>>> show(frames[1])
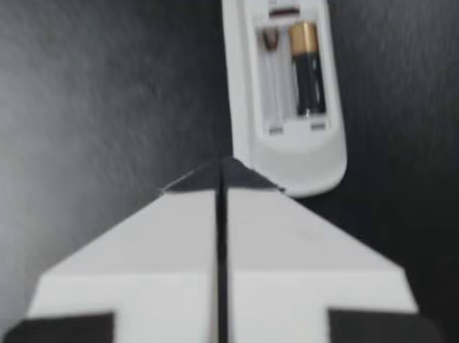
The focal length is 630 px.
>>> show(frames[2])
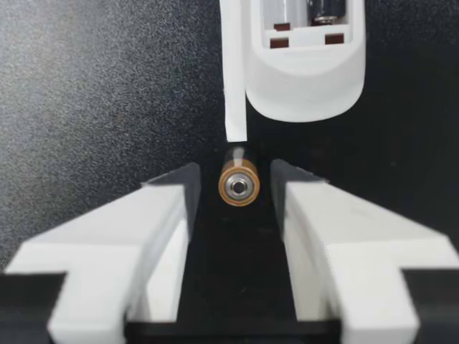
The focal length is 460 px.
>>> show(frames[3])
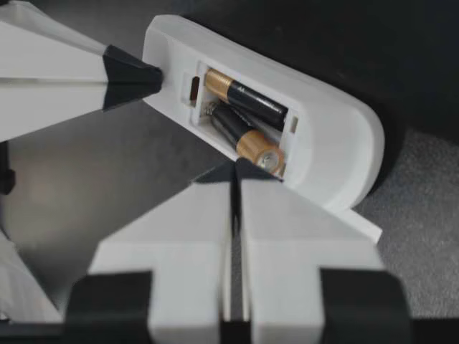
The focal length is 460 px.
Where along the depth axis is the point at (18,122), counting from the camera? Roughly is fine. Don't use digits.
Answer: Nineteen centimetres
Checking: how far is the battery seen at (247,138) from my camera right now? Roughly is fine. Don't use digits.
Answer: Nineteen centimetres
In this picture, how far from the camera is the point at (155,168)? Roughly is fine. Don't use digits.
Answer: Thirty centimetres
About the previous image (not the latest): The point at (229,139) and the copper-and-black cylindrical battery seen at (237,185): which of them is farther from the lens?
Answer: The point at (229,139)
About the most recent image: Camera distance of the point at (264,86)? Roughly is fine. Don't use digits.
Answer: Eighteen centimetres
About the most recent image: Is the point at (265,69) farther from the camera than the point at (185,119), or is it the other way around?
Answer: The point at (185,119)
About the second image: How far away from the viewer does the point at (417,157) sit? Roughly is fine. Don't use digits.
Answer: Twenty centimetres
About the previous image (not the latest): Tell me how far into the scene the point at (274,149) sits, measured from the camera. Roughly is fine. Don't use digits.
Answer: Twenty centimetres
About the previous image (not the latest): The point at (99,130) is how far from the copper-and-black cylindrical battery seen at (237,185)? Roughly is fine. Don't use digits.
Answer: Eight centimetres
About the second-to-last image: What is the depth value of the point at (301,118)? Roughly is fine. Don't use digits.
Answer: Eighteen centimetres
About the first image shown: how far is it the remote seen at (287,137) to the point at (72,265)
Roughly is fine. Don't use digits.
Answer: Twenty-four centimetres
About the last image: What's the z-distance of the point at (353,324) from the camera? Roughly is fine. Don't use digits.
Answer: Six centimetres
